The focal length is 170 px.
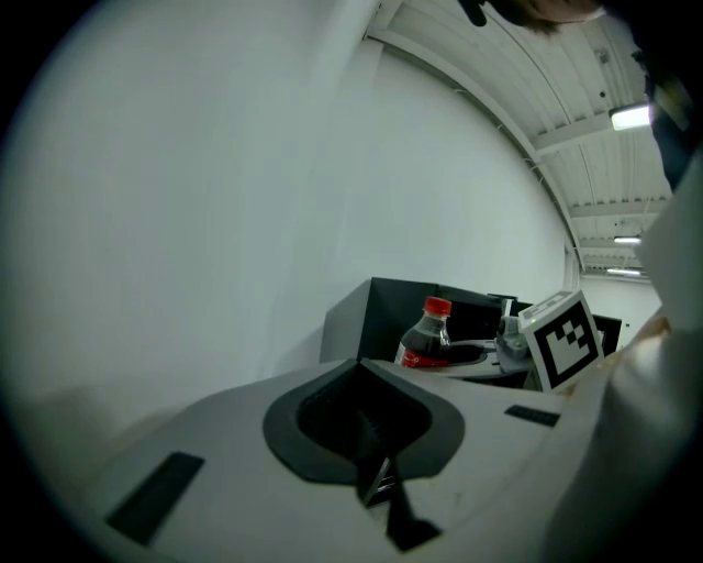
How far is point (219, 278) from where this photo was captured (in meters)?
0.435

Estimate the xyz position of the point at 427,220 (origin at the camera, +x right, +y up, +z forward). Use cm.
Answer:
(35.4, 28.1, 73.4)

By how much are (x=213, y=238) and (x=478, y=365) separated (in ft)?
2.164

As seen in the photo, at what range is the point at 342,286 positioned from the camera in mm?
644

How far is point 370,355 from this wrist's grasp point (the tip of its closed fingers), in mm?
506

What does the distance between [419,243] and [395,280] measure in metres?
0.329

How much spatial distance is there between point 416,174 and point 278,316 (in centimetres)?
86.1

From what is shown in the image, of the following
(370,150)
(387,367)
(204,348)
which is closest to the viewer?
(387,367)

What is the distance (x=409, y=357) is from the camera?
178 mm

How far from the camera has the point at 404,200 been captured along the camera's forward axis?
2.268ft

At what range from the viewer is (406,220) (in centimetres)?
70.1

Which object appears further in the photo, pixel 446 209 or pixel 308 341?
pixel 446 209

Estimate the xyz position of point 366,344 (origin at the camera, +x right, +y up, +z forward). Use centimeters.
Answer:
(4.8, -25.4, 61.4)

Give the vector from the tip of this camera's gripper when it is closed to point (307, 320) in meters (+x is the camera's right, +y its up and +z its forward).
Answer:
(-0.166, -0.087, 0.431)

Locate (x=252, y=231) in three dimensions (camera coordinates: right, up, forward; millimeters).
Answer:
(-318, 149, 462)

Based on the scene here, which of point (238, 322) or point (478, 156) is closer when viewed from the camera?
point (238, 322)

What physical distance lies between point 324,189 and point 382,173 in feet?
0.978

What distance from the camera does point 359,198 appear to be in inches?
24.84

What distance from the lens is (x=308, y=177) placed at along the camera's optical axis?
510 millimetres

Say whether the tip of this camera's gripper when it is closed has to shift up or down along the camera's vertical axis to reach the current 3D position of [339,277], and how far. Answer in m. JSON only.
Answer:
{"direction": "up", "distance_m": 0.059}

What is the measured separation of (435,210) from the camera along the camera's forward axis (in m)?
0.744

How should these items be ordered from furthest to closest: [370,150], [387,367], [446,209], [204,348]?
[446,209] → [370,150] → [204,348] → [387,367]

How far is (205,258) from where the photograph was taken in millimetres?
415

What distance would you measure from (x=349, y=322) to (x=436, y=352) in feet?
1.690

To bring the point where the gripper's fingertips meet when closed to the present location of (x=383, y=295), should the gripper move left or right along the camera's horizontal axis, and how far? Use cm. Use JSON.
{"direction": "right", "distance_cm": 9.5}

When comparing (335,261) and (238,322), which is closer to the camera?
(238,322)

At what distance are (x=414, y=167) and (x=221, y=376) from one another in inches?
47.40
